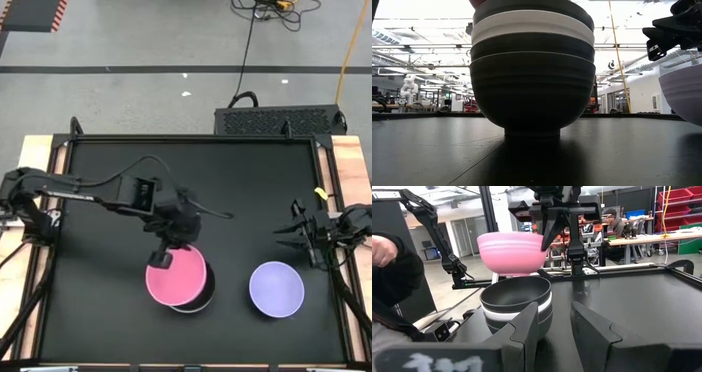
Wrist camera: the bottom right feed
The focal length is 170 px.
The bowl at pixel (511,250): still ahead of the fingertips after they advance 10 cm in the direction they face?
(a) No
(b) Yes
b
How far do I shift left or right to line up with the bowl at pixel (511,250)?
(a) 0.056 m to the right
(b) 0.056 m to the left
b
